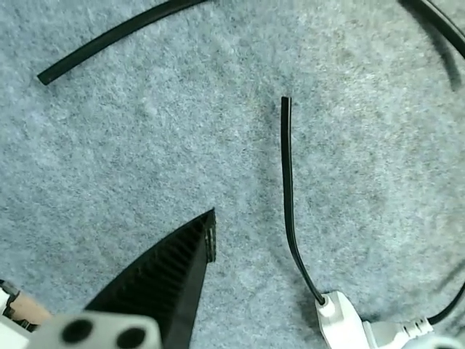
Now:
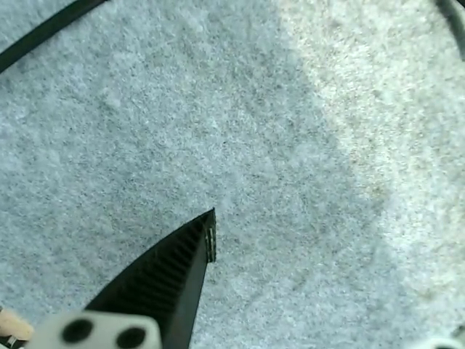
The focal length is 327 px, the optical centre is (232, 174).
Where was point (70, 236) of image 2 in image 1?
[94, 227]
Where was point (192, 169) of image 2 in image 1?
[213, 171]
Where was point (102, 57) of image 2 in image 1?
[142, 70]
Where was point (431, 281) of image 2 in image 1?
[417, 279]
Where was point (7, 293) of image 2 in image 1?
[28, 278]
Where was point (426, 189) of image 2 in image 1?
[416, 198]
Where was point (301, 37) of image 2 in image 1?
[317, 63]
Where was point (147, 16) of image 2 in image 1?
[186, 38]
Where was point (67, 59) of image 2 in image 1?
[111, 71]
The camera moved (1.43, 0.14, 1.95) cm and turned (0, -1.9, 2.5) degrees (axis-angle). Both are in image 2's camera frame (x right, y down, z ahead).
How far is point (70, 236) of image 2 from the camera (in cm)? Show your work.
In image 1: (94, 227)
Lens distortion: small
Corrected for the turn = (94, 227) rotated by (0, 1.9, -2.5) degrees = (109, 232)
Disparity in x = 109 − 70 = 39 px
Pixels from centre = 109 − 232 = -123 px
Depth = (focal length × move right − pixels from centre × move ahead) ÷ disparity = (327 × 1.43 − (-123) × 1.95) ÷ 39 = (467.61 − (-239.85)) ÷ 39 = 707.46 ÷ 39 = 18.1 cm
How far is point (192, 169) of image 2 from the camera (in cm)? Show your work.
In image 1: (213, 171)
Lens distortion: small
Corrected for the turn = (213, 171) rotated by (0, 1.9, -2.5) degrees = (224, 172)
Disparity in x = 224 − 192 = 32 px
Pixels from centre = 224 − 232 = -8 px
Depth = (focal length × move right − pixels from centre × move ahead) ÷ disparity = (327 × 1.43 − (-8) × 1.95) ÷ 32 = (467.61 − (-15.6)) ÷ 32 = 483.21 ÷ 32 = 15.1 cm
